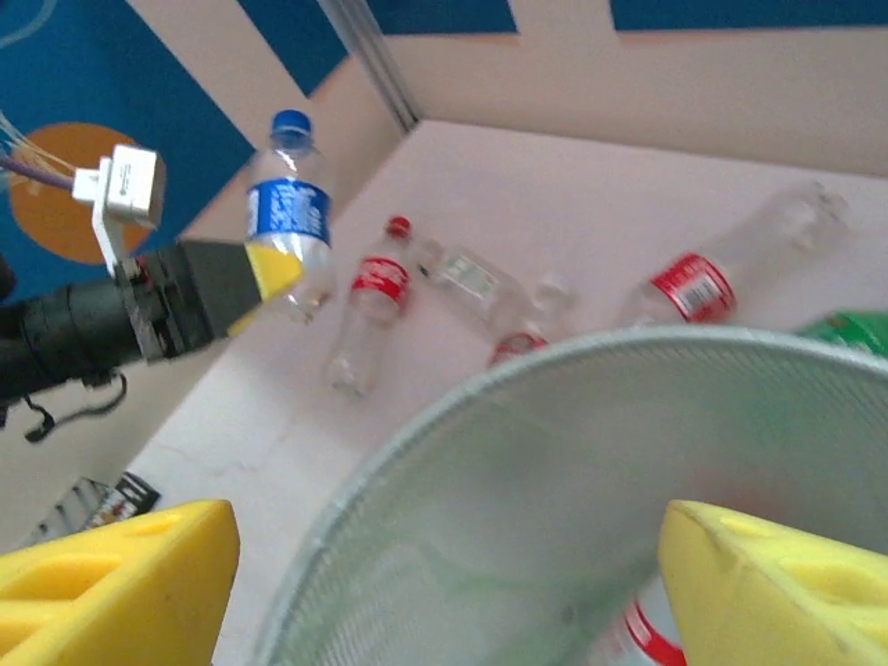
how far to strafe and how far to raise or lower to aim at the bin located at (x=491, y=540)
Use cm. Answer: 2.2cm right, then 13.7cm down
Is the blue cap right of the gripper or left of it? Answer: left
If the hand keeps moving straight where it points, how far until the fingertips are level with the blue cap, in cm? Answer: 36.2cm
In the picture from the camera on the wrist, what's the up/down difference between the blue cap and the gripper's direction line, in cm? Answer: 3.1cm up
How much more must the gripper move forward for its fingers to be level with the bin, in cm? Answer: 12.2cm
